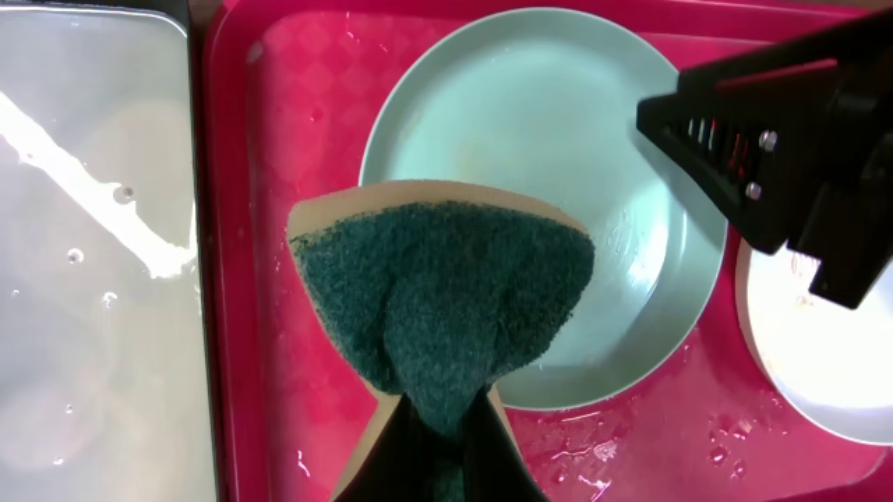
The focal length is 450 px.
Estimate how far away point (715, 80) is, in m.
0.191
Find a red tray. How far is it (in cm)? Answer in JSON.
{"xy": [699, 438], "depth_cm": 25.6}
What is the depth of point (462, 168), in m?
0.214
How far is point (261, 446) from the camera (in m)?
0.203
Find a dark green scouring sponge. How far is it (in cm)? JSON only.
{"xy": [444, 280], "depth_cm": 7.6}
